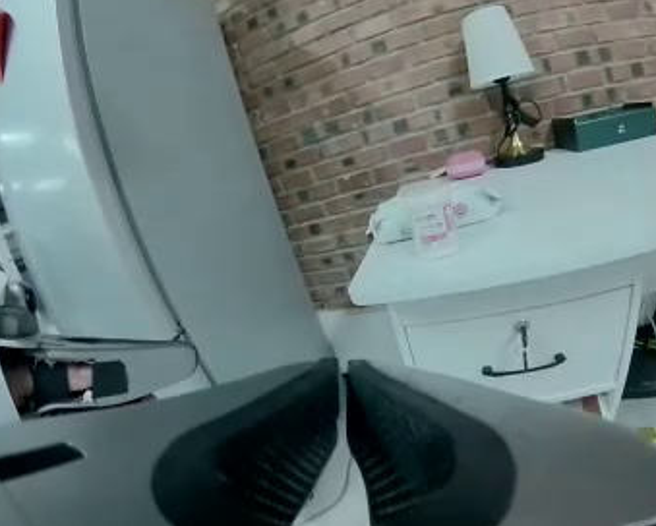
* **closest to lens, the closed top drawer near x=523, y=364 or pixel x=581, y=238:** Pixel x=581, y=238.
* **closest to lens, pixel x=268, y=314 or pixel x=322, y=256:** Pixel x=268, y=314.
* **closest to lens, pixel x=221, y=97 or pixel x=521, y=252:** Pixel x=521, y=252.
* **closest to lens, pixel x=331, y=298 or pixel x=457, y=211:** Pixel x=457, y=211.
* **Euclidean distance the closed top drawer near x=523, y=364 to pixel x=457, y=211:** 9.6 inches.
